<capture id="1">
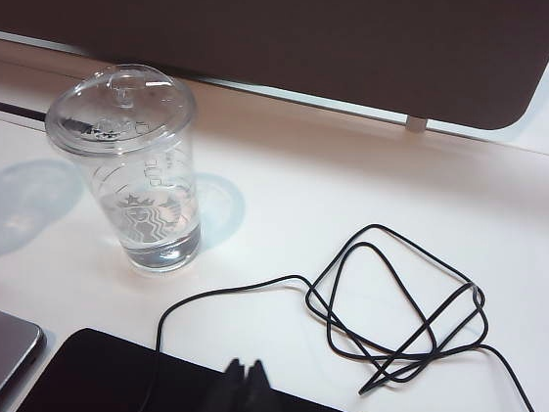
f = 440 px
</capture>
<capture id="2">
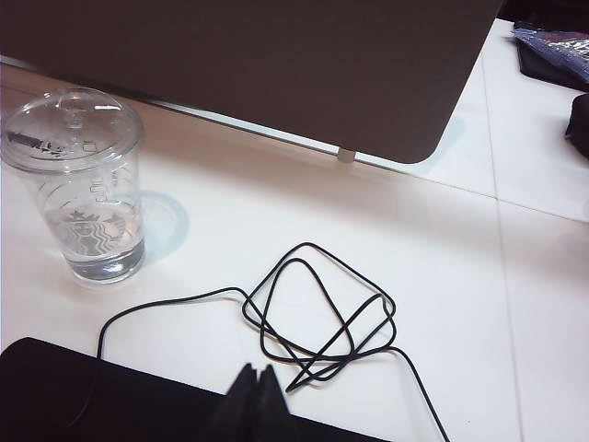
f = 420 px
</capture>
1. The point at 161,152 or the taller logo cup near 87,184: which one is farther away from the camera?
the point at 161,152
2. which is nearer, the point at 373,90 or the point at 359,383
the point at 359,383
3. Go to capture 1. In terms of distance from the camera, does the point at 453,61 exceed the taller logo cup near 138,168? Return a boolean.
true
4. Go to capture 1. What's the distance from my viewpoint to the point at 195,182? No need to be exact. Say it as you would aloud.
fourteen inches
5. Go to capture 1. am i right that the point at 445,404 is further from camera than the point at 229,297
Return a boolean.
false
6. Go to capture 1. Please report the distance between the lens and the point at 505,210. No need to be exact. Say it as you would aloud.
seventeen inches
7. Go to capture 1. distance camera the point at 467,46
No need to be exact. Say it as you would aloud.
sixteen inches
